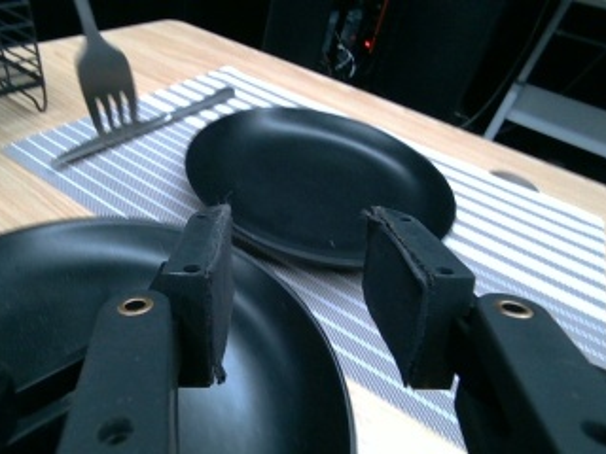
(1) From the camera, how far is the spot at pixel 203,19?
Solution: About 57.0 inches
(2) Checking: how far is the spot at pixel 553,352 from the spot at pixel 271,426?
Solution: About 5.5 inches
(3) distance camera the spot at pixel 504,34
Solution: About 67.4 inches
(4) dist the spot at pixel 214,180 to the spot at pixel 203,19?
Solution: About 54.1 inches
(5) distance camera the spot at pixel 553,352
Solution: About 2.4 inches
